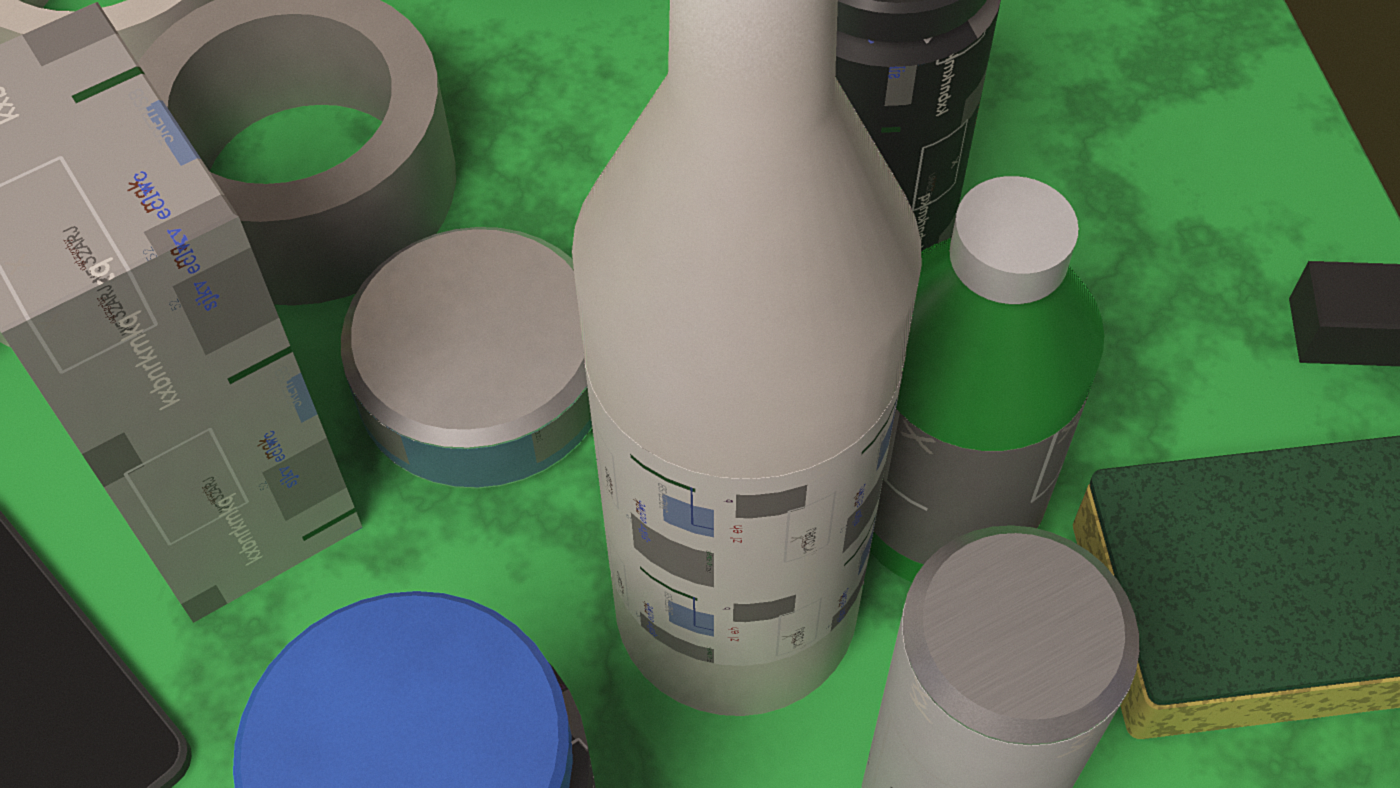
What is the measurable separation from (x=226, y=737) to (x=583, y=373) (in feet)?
0.505

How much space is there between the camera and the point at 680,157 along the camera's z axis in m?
0.318

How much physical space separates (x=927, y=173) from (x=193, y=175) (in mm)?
221

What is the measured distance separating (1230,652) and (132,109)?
1.085 ft

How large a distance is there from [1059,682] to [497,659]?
0.122m

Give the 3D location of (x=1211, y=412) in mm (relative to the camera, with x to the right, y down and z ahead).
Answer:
(171, 6, 556)

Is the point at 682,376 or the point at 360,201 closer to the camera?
the point at 682,376

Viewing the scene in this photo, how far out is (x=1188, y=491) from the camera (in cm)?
50.2

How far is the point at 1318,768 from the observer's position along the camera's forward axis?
19.39 inches

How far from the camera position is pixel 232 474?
47.2 centimetres

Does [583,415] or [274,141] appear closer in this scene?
[583,415]

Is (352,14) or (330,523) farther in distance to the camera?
(352,14)

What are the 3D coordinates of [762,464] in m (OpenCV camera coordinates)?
(0.014, 0.016, 0.369)

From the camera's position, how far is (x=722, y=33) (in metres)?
0.287

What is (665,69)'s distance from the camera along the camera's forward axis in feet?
2.089

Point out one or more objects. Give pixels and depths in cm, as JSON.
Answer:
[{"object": "box", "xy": [154, 322], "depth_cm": 40.6}]

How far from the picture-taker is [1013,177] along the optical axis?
0.419 m

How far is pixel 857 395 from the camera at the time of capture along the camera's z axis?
35.9 centimetres
